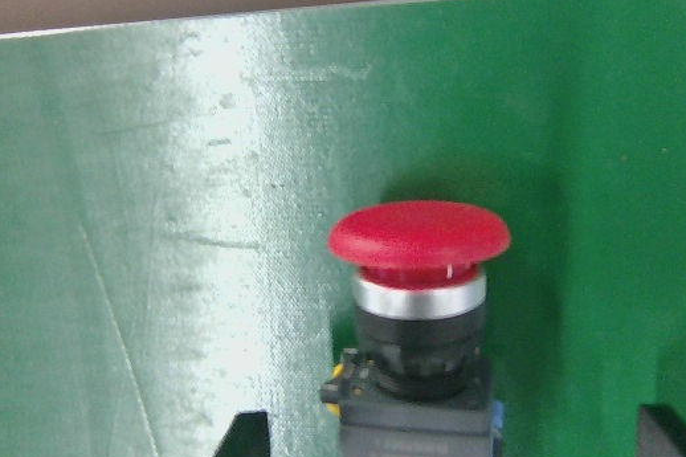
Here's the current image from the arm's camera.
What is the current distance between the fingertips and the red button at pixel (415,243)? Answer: about 5.8 cm
